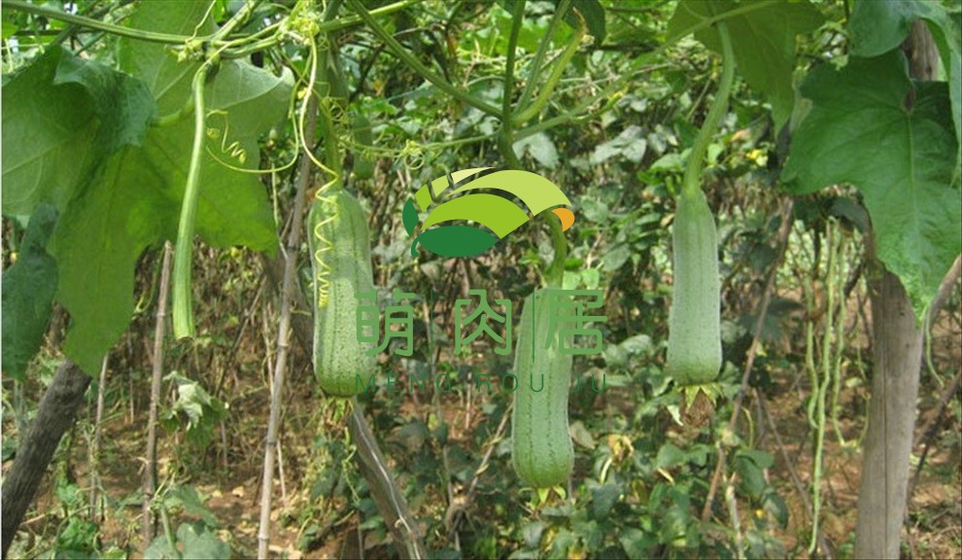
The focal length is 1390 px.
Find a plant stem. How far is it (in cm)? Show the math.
Pixel: (156, 399)
Endpoints: (145, 547), (168, 241)
Span in the image = sqrt((168 - 145)^2 + (547 - 241)^2) = 307 px
Actual span ≈ 44.4 cm
Depth = focal length * actual span / span in the image = 1390 * 44.4 / 307 = 201.0 cm
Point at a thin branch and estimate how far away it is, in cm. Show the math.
Pixel: (751, 353)
Endpoints: (704, 519), (792, 201)
Span in the image = sqrt((792 - 704)^2 + (519 - 201)^2) = 330 px
Actual span ≈ 53.0 cm
Depth = focal length * actual span / span in the image = 1390 * 53.0 / 330 = 223.2 cm
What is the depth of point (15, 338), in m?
1.329
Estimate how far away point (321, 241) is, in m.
1.413
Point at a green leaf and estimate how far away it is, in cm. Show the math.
Pixel: (109, 252)
Endpoints: (78, 365), (152, 131)
Span in the image = sqrt((152 - 78)^2 + (365 - 131)^2) = 245 px
Actual span ≈ 26.9 cm
Depth = focal length * actual span / span in the image = 1390 * 26.9 / 245 = 152.6 cm
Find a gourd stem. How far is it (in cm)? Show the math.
Pixel: (711, 117)
Endpoints: (688, 194), (727, 25)
Span in the image = sqrt((727 - 688)^2 + (194 - 25)^2) = 173 px
Actual span ≈ 18.6 cm
Depth = focal length * actual span / span in the image = 1390 * 18.6 / 173 = 149.4 cm
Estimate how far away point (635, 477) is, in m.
2.489
